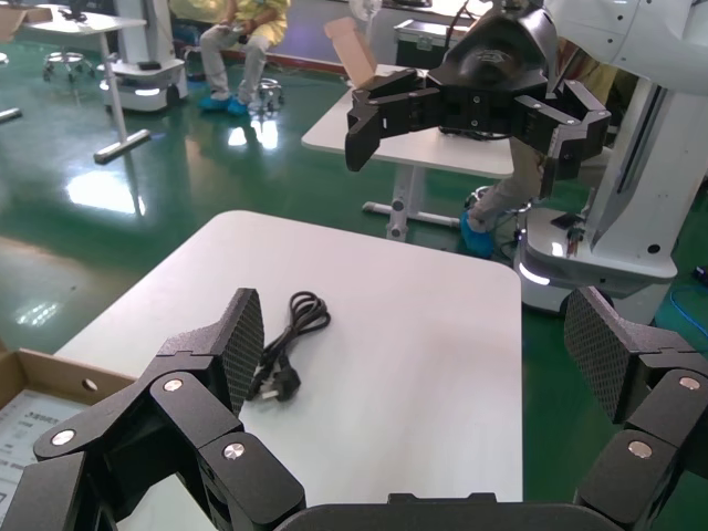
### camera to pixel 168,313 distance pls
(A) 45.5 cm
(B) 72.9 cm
(B) 72.9 cm

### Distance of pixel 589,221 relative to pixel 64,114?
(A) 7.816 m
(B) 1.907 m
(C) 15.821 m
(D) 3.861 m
(D) 3.861 m

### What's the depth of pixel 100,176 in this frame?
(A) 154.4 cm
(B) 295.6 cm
(B) 295.6 cm

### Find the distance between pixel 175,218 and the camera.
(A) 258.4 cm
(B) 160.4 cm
(A) 258.4 cm

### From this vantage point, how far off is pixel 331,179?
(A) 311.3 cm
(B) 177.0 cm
(A) 311.3 cm

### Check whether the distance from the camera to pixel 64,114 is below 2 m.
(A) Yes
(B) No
(B) No

